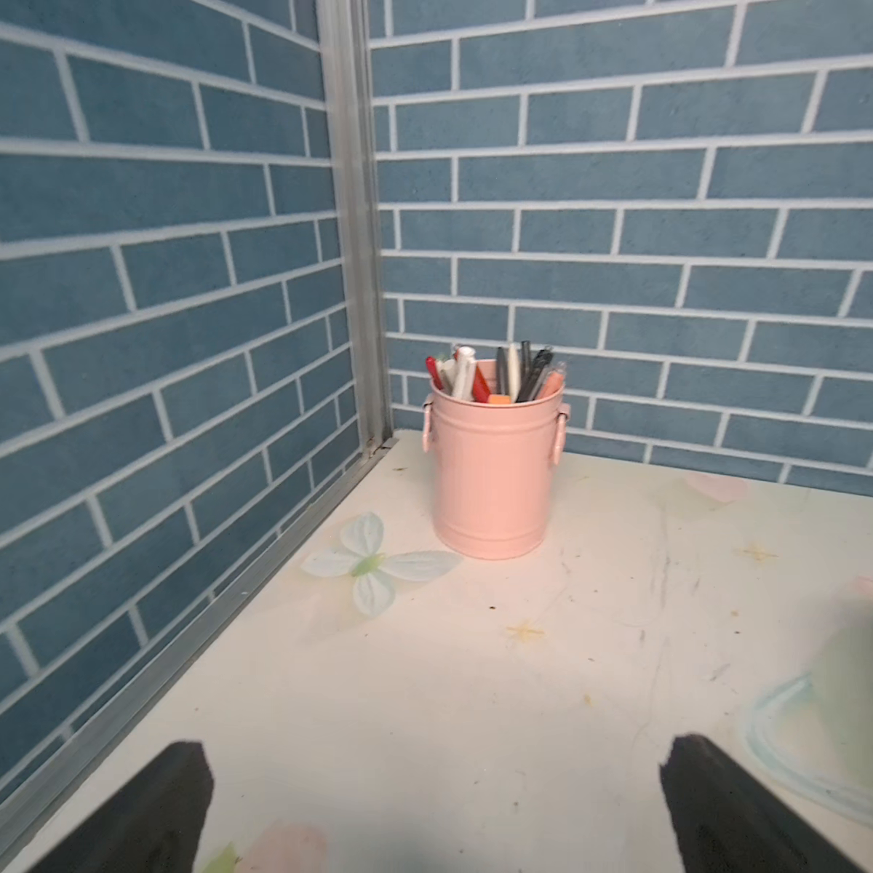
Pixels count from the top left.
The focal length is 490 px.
Ignoring sideways offset, the pink pen cup @ column 491, row 475 is ahead of the fingertips along the approach axis by 24.2 centimetres.
With the gripper as reference, the pink pen cup @ column 491, row 475 sits to the right.
